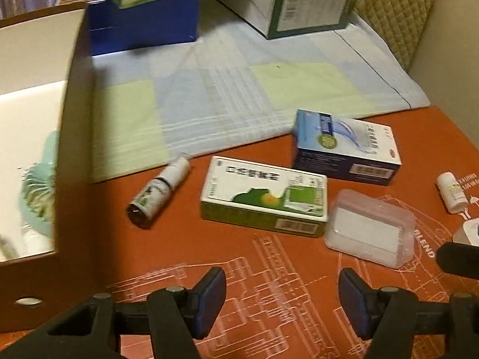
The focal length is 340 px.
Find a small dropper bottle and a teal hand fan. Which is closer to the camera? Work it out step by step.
Small dropper bottle: at (159, 193), depth ≈ 29.5 cm
Teal hand fan: at (40, 186), depth ≈ 23.2 cm
Compare the depths: 23.2 < 29.5
Closer: teal hand fan
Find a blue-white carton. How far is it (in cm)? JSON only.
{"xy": [345, 148], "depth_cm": 35.4}
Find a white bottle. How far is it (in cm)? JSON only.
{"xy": [452, 193], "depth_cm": 37.1}
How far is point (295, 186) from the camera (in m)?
0.319
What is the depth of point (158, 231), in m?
0.295
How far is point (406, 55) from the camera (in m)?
0.966
